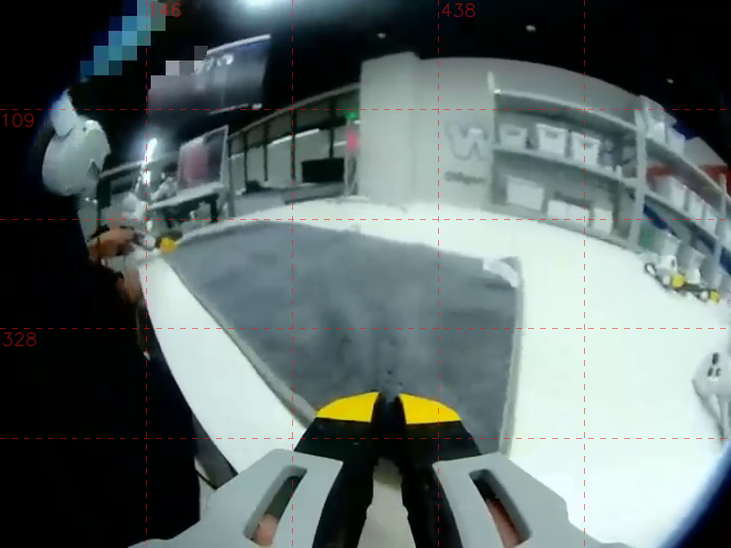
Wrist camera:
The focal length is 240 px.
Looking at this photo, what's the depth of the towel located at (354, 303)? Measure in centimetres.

23.6

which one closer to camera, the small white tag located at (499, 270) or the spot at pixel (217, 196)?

small white tag located at (499, 270)

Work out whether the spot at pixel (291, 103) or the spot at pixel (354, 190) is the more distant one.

spot at pixel (291, 103)

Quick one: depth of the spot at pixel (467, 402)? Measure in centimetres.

13.1

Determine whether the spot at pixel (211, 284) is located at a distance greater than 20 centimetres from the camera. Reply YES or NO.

YES.

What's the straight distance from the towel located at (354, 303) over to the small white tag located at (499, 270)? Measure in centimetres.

19.8

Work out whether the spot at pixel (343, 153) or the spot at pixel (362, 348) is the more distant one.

spot at pixel (343, 153)

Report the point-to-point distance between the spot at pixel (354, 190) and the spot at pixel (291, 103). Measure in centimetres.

267.0

